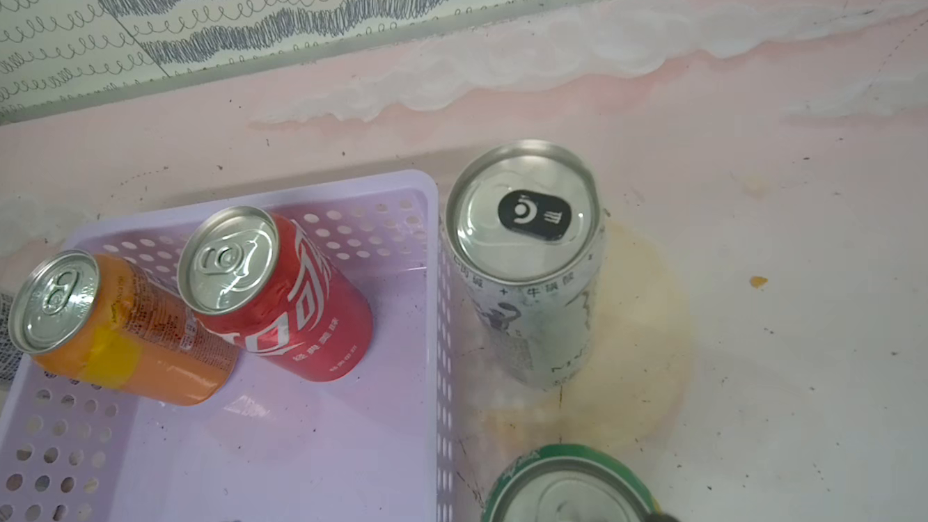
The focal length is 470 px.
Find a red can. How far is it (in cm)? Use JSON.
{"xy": [266, 289], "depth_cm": 21.6}
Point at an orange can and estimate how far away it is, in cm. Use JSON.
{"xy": [99, 323], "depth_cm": 23.8}
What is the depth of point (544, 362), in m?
0.225
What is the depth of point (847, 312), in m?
0.255
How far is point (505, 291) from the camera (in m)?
0.158
